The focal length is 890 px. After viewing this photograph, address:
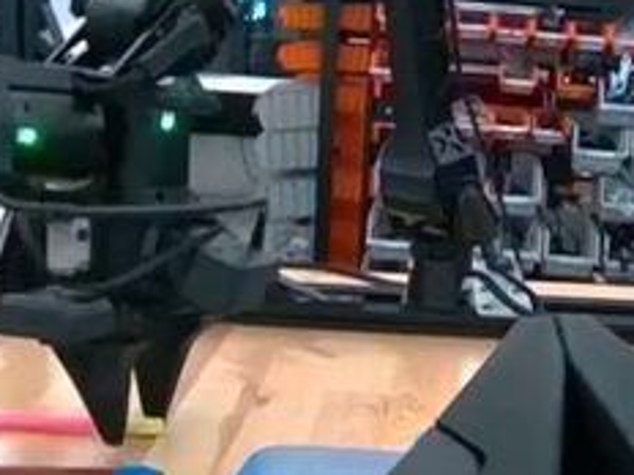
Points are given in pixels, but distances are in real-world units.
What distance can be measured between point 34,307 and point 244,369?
22.1 cm

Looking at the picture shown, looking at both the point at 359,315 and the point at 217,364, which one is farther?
the point at 359,315

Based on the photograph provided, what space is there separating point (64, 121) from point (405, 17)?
29.5 cm

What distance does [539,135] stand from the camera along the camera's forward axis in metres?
2.16

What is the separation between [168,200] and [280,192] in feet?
7.37

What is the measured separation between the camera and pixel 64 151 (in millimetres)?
502

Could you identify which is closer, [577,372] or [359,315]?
[577,372]

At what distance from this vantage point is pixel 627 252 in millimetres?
2241

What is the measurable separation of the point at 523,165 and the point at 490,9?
1.326ft

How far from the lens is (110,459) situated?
1.794 ft

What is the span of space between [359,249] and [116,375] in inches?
82.74

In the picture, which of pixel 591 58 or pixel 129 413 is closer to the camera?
pixel 129 413

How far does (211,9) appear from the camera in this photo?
1.727 feet

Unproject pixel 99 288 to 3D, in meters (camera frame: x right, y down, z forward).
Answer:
(-0.114, 0.027, 0.509)

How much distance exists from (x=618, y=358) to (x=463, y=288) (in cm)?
68.7

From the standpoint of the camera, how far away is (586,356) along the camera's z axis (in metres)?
0.09

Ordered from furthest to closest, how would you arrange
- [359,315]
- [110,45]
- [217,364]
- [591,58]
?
[591,58]
[359,315]
[217,364]
[110,45]

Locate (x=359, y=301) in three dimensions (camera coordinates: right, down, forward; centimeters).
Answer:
(3.9, 5.5, 78.4)

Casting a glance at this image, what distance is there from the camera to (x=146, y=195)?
51.2 cm

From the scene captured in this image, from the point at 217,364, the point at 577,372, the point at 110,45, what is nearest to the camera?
the point at 577,372

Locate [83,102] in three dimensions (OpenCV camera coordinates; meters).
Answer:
(-0.123, -0.073, 0.506)

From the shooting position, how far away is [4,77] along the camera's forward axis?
485mm

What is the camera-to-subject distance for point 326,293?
2.601 feet
